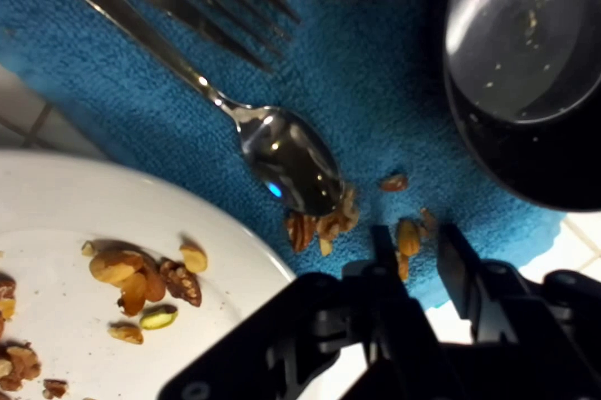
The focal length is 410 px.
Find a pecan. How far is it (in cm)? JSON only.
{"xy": [180, 279], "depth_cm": 16.8}
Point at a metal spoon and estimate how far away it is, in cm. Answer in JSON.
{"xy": [289, 159], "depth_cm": 15.5}
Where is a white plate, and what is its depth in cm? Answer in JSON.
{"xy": [62, 200], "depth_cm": 14.6}
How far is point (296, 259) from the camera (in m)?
0.182
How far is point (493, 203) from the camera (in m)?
0.175
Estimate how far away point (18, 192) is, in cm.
14.3
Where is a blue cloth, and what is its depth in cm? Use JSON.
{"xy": [355, 78], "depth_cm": 14.6}
